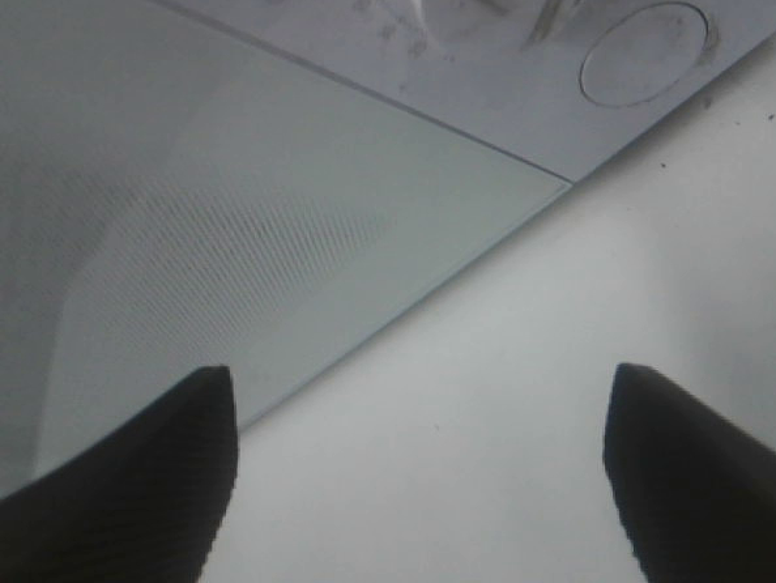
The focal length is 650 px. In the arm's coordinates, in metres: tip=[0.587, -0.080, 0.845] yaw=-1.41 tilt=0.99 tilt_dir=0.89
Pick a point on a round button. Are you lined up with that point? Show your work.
Round button: pixel (646, 54)
Where the gripper would land, going straight down: (674, 430)
Error right in the image ≈ 0.023 m, after correcting for the viewing angle (in raw pixels, the point is left of the landing spot)
Error up in the image ≈ 0.097 m
Image right, in the arm's axes = (cos(yaw), sin(yaw)) = (cos(-1.41), sin(-1.41)) = (0.160, -0.987)
Image up, in the arm's axes = (-sin(yaw), cos(yaw)) = (0.987, 0.160)
Move = error right · image right + error up · image up = 0.023 · (0.160, -0.987) + 0.097 · (0.987, 0.160) = (0.099, -0.007) m
Goal = tip + move = (0.587, -0.080) + (0.099, -0.007) = (0.686, -0.087) m
Length of the move = √(0.099² + (-0.007)²) = 0.099 m
Lined up (within 0.02 m)? 0.099 ≥ 0.02, so no
